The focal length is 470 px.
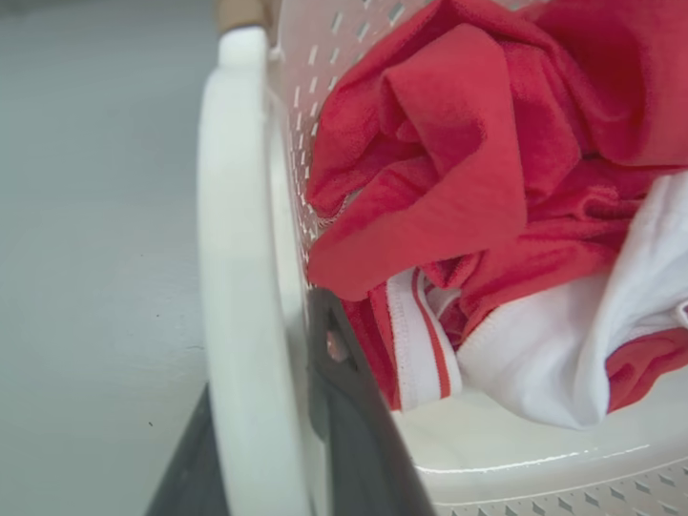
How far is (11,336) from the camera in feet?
0.717

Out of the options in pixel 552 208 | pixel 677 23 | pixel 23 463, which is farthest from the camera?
pixel 23 463

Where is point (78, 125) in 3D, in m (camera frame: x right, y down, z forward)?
(-0.137, -0.069, 0.231)

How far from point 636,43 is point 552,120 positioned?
2.6 cm

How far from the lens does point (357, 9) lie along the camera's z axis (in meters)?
0.139

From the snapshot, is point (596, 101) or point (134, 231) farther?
point (134, 231)

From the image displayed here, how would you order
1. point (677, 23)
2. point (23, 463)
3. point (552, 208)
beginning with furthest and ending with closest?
point (23, 463) → point (552, 208) → point (677, 23)

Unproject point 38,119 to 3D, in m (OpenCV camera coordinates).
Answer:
(-0.158, -0.073, 0.228)

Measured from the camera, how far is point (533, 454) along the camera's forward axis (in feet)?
0.710

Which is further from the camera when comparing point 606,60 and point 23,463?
point 23,463

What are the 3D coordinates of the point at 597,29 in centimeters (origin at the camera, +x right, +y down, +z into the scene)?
(6.7, -6.1, 13.4)

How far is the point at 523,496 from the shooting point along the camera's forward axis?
0.208 m

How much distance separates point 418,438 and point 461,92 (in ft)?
0.485

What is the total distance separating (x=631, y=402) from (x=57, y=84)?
0.310 m

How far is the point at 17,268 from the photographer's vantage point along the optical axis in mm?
222

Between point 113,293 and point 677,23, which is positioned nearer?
point 677,23

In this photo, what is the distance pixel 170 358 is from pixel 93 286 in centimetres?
5.5

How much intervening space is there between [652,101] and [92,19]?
249 millimetres

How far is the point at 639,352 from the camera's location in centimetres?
18.9

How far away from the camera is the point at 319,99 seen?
0.158 metres

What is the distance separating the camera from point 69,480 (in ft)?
0.712

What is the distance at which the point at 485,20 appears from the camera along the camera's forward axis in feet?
0.487

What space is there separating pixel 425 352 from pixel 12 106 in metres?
0.236
